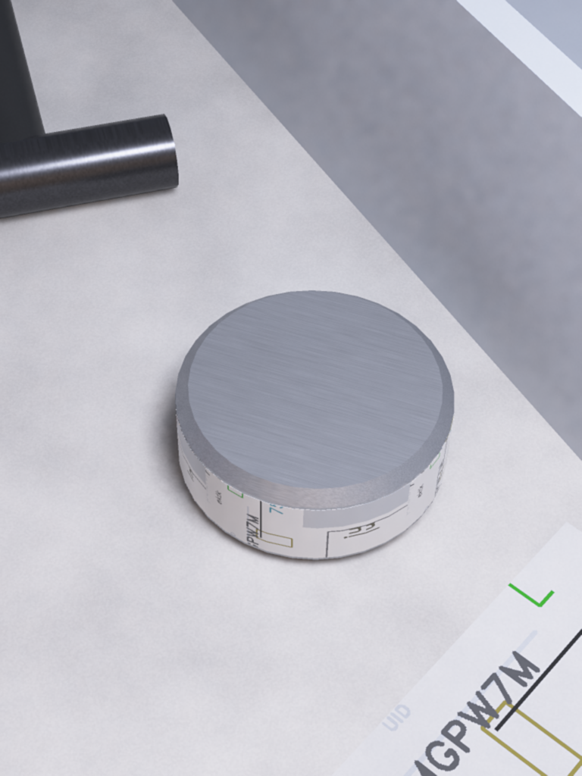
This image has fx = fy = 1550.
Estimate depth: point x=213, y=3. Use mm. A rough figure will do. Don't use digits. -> six hundred seven millimetres
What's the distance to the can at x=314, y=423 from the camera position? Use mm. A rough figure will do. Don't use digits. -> four hundred sixty millimetres
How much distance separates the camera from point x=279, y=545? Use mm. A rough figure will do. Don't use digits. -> four hundred sixty-three millimetres
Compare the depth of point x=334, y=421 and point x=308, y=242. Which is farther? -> point x=308, y=242
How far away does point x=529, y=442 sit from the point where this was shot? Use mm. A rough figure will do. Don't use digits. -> five hundred one millimetres
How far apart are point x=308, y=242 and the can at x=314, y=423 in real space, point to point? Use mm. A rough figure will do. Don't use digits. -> one hundred fifteen millimetres
